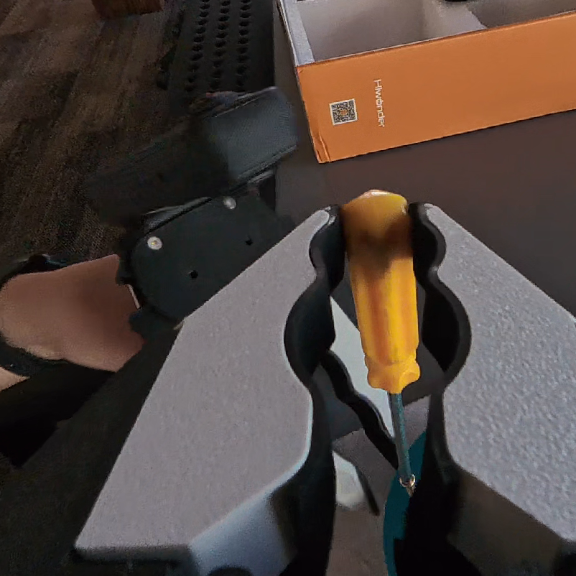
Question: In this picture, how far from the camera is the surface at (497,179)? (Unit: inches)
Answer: About 16.1 inches.

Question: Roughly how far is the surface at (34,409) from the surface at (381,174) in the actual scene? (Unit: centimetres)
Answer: About 32.3 centimetres.

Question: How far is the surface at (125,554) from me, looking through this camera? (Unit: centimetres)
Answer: About 6.9 centimetres.

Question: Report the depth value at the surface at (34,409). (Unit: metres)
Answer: About 0.491 metres.

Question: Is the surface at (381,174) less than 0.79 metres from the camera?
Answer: Yep.

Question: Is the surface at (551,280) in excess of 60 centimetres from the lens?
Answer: Nope.

